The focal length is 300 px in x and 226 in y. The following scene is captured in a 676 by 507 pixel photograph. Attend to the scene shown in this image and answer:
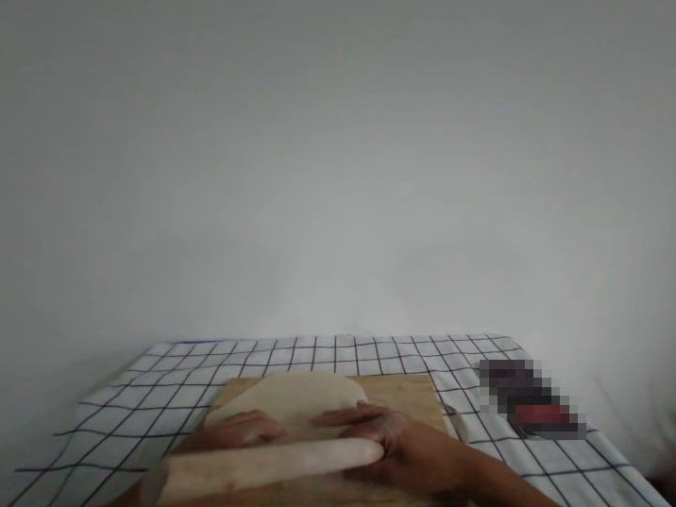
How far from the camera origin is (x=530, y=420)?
1.096ft

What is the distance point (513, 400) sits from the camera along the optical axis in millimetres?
376

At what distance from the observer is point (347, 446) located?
0.743 ft

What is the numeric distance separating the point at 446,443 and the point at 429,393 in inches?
6.32

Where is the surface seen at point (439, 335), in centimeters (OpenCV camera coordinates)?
(20.7, 21.9, 56.0)

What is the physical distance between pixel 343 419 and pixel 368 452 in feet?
0.202

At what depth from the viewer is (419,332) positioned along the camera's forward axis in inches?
22.61

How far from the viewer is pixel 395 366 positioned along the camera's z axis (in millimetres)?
465

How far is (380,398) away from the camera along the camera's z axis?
0.376m

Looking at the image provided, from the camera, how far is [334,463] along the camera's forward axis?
20.9cm

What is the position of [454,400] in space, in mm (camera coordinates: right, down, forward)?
(165, 275, 375)

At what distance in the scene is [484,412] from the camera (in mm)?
353

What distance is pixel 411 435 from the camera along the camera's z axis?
0.789 ft

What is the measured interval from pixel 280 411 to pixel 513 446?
0.941ft

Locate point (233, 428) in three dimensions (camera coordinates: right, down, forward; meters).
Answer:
(-0.098, 0.223, 0.277)
